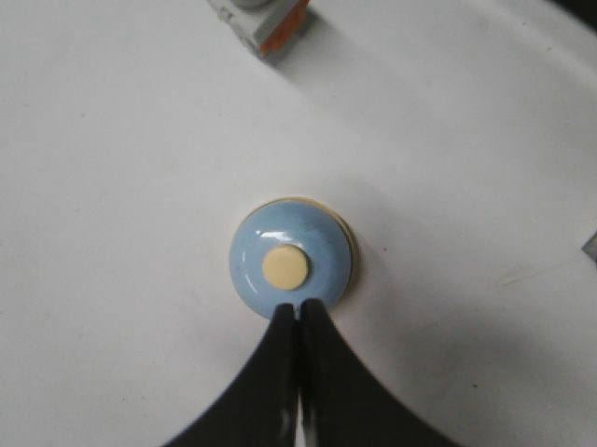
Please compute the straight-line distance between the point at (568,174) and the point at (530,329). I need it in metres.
0.078
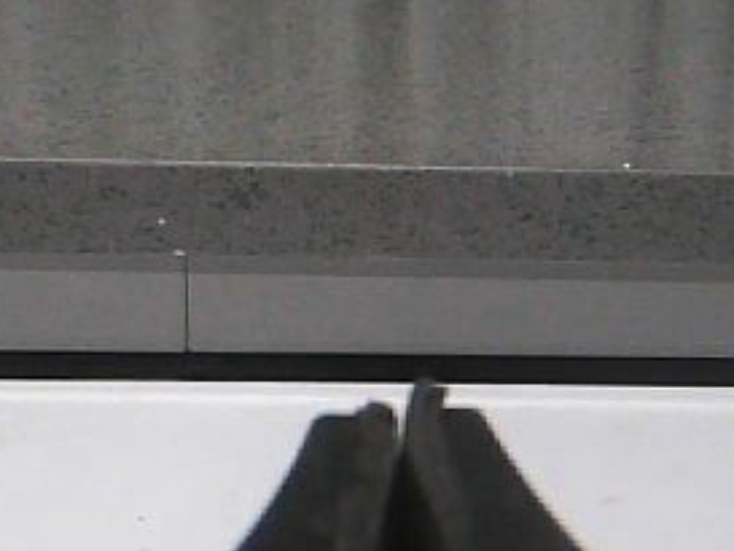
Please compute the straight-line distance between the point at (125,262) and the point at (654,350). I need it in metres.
0.224
